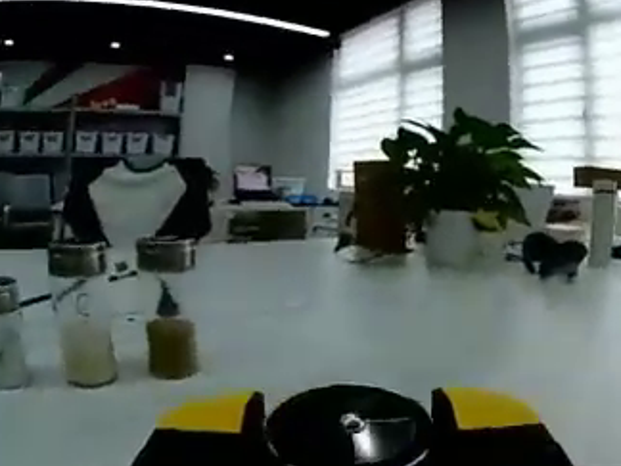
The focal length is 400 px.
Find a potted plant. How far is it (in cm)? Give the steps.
Position in the image: (464, 171)
Edge pixels: (405, 204), (524, 162)
Size in pixels = sqrt((524 - 405)^2 + (204 - 162)^2) = 126 px
True size ≈ 29.4 cm
Depth = focal length * true size / size in pixels = 400 * 29.4 / 126 = 93.3 cm
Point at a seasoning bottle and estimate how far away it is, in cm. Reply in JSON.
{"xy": [171, 334], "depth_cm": 31.1}
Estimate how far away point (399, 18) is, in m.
3.540
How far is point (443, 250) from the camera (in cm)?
88.9
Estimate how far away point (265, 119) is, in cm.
548.4
